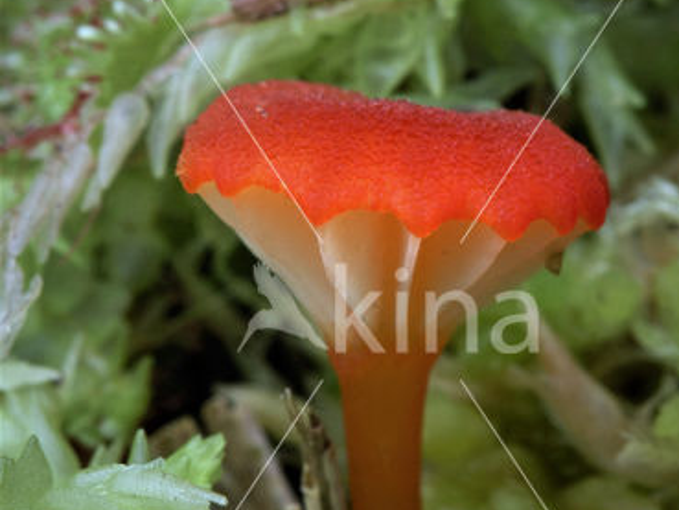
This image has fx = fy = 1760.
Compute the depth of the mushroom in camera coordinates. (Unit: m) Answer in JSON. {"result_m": 0.073}
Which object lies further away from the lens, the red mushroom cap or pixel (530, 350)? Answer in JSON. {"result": "pixel (530, 350)"}
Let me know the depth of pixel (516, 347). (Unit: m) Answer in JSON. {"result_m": 0.093}
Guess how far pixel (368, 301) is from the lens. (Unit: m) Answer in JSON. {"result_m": 0.073}
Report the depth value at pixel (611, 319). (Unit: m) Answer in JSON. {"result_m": 0.095}
